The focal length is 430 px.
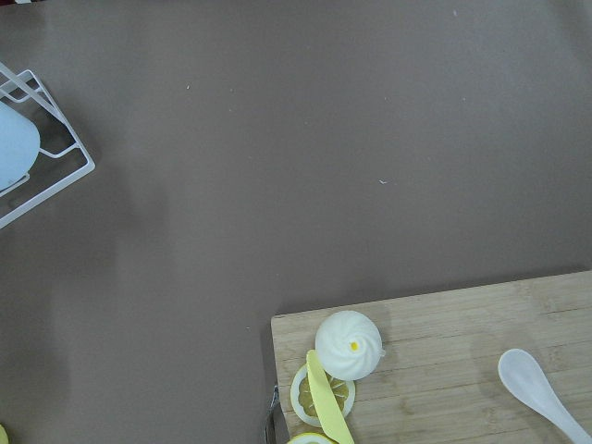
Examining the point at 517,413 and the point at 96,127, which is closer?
the point at 517,413

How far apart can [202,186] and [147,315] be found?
13.9cm

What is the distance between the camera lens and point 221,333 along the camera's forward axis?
0.413 metres

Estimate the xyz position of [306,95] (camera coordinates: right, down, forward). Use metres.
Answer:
(0.011, -0.139, 0.465)

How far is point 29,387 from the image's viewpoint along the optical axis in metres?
0.400

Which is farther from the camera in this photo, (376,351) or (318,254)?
(318,254)

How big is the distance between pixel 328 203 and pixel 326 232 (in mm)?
30

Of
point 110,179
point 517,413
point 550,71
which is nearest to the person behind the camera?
point 517,413

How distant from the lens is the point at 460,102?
1.526 ft

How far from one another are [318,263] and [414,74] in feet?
0.765

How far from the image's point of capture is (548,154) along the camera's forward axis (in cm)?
45.5

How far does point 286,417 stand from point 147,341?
0.149 metres

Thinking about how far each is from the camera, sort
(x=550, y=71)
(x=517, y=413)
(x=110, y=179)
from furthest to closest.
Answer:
(x=550, y=71) > (x=110, y=179) > (x=517, y=413)

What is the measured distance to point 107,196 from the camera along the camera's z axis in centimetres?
44.0

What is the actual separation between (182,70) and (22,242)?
0.242m

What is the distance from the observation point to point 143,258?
42.7 cm

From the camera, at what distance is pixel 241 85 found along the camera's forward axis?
0.466 m

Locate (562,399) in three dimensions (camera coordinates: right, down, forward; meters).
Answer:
(0.247, 0.162, 0.397)

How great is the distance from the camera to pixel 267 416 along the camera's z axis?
39.5cm

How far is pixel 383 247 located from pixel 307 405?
0.545 ft

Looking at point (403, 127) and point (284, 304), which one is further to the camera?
point (403, 127)

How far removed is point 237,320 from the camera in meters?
0.416

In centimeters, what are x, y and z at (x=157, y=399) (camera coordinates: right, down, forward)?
(-12.9, 16.3, 40.0)
